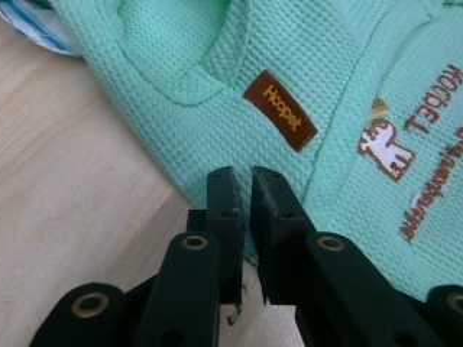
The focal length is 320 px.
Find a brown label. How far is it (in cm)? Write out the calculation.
Position in the image: (268, 94)
Endpoints: (254, 82), (309, 140)
Span in pixels = sqrt((309 - 254)^2 + (140 - 82)^2) = 80 px
Real span: about 2.6 cm
Depth = focal length * real span / span in pixels = 320 * 2.6 / 80 = 10.4 cm
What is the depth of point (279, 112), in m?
0.101
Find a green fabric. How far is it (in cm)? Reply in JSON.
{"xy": [180, 54], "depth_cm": 10.7}
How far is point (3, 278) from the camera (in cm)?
10.2
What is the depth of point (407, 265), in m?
0.096
